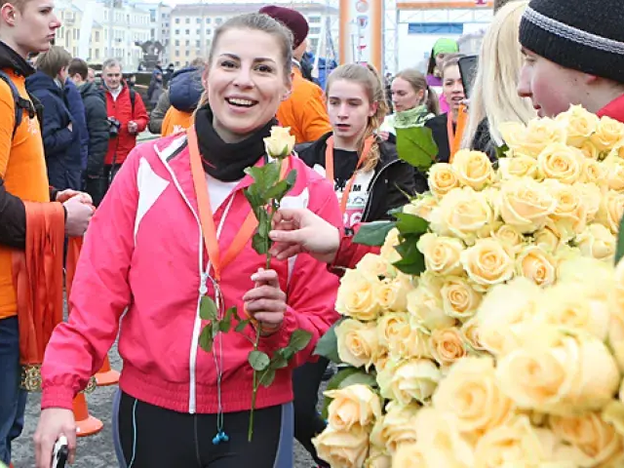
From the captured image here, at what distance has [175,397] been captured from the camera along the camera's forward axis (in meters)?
2.05

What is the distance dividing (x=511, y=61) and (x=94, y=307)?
1.42 m

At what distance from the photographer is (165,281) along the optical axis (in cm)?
206

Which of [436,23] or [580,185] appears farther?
[436,23]

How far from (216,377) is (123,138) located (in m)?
8.06

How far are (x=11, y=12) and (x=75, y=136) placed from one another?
12.7 feet

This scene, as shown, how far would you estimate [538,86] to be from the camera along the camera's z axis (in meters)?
1.98

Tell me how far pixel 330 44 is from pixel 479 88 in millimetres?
14863

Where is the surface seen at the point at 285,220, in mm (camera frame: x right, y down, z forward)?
(-64, -31, 1964)

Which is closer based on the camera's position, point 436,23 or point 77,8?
point 77,8

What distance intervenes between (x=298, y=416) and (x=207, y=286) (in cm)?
160

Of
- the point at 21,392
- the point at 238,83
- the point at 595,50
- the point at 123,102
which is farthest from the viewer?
the point at 123,102

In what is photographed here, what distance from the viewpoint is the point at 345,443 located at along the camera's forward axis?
1.26 metres

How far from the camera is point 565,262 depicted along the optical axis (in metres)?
1.04

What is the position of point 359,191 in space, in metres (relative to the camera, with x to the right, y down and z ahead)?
(0.21, -0.19, 3.78)

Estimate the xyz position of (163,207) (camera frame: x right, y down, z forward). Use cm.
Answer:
(-38, -7, 212)

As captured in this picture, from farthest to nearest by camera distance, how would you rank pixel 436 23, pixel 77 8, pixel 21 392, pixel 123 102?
pixel 436 23
pixel 77 8
pixel 123 102
pixel 21 392

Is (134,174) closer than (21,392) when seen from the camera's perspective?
Yes

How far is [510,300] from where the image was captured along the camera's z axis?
0.81 metres

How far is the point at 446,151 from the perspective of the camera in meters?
4.05

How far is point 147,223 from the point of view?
210cm

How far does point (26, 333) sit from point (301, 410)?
1.19 meters

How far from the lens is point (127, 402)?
2.14m
